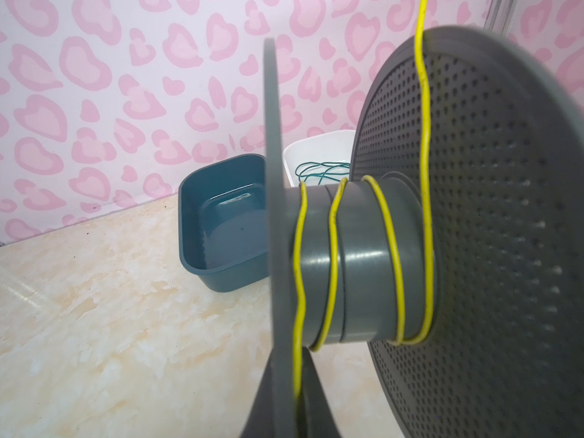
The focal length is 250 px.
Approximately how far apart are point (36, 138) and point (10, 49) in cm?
13.4

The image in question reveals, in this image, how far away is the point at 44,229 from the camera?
0.547m

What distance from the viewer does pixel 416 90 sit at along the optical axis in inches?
3.73

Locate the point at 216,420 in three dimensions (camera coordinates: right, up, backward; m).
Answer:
(-0.076, -0.190, -0.250)

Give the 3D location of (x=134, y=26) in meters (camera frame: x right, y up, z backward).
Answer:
(-0.254, 0.291, -0.399)

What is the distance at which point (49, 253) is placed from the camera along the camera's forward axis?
470 millimetres

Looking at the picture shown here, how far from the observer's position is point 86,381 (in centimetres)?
29.4

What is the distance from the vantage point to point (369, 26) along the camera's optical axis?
489 mm

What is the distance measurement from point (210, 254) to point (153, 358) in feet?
0.488

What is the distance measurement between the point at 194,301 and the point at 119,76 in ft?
1.267

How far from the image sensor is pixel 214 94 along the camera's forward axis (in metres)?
0.485

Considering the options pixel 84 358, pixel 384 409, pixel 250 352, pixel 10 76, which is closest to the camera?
pixel 384 409

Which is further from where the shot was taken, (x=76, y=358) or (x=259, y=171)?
(x=259, y=171)

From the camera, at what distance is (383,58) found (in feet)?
1.742

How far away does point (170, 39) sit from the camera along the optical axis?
0.421 m

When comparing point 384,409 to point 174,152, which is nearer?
point 384,409

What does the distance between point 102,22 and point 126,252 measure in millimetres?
348
